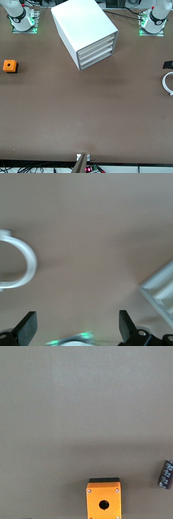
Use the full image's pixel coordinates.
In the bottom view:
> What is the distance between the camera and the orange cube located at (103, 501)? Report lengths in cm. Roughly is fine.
50 cm
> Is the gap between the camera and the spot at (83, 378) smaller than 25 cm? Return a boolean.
false
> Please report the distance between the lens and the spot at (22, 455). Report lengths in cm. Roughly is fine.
55 cm
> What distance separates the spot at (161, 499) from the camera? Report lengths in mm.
530 mm
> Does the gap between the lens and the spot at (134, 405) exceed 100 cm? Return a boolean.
false
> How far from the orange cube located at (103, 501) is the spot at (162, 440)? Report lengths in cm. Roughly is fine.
19 cm
